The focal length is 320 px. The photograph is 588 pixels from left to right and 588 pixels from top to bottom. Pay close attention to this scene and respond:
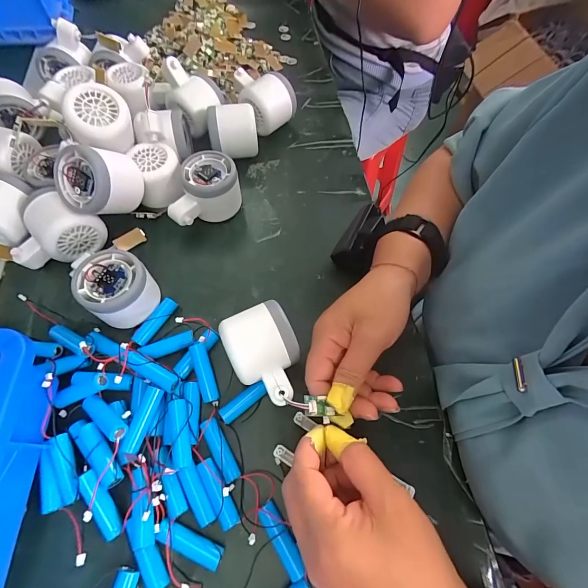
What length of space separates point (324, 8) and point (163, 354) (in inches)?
28.55

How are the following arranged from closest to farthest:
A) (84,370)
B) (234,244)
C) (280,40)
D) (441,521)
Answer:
1. (441,521)
2. (84,370)
3. (234,244)
4. (280,40)

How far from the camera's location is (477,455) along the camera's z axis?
243 mm

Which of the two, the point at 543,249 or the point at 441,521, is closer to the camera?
the point at 543,249

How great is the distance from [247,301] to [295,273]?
58mm

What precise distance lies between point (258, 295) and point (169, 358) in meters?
0.103

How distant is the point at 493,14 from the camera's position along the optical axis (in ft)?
5.023

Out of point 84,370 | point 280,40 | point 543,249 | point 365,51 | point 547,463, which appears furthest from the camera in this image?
point 365,51

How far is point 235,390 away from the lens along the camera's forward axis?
28.0 centimetres

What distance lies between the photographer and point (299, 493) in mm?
198

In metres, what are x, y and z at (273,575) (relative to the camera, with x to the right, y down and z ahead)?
(-0.015, 0.208, 0.239)

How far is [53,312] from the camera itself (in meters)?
0.316

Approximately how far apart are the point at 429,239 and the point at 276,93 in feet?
0.865

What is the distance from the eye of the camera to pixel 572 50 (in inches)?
45.42

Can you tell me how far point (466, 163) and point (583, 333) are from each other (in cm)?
17.8

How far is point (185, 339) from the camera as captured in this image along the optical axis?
0.299m

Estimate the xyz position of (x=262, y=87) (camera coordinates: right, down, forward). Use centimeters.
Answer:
(-3.8, -24.9, 39.0)

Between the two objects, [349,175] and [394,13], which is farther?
[394,13]

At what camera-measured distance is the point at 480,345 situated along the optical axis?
256 millimetres

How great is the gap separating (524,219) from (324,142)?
0.894 ft

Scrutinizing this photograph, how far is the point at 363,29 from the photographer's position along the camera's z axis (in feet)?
1.946

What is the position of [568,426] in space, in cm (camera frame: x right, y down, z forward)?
(16.4, 7.9, 19.4)

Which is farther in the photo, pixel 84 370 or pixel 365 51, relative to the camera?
pixel 365 51
